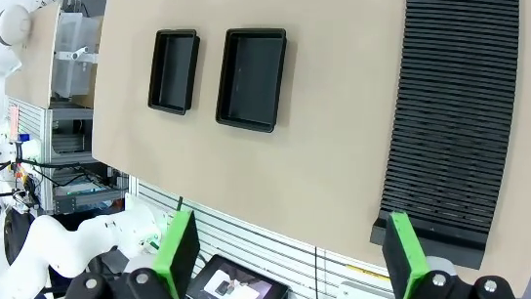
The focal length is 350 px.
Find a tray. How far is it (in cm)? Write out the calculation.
Position in the image: (248, 102)
Edges: (244, 128), (257, 29)
Span in pixels = sqrt((257 - 244)^2 + (128 - 29)^2) = 100 px
Physical span: about 19.0 cm
Depth = focal length * physical span / span in pixels = 350 * 19.0 / 100 = 66.5 cm
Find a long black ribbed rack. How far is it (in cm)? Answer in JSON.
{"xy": [454, 108], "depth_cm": 46.9}
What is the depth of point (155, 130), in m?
0.844
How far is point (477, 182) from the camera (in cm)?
45.1
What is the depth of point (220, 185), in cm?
73.1
